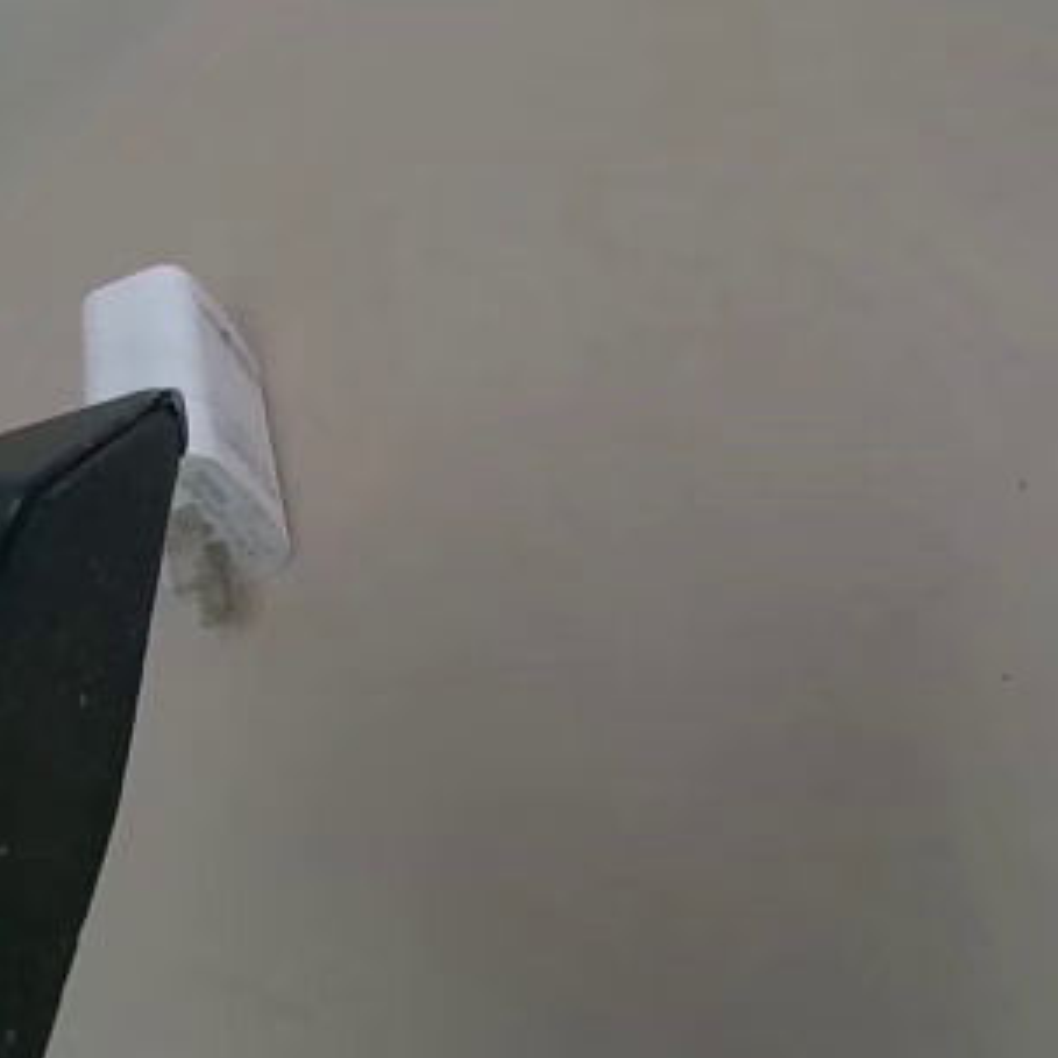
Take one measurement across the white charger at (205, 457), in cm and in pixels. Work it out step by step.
True size ≈ 5.5 cm
Opposite edges: (125, 280), (258, 573)
Apparent size = sqrt((258 - 125)^2 + (573 - 280)^2) = 322 px
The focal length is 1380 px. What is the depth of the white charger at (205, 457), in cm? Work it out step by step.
Depth = focal length * true size / apparent size = 1380 * 5.5 / 322 = 23.6 cm
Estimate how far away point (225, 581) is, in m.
0.232
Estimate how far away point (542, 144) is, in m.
0.279
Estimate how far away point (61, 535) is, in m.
0.078
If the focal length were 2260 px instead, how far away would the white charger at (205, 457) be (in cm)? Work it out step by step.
Depth = focal length * true size / apparent size = 2260 * 5.5 / 322 = 38.6 cm
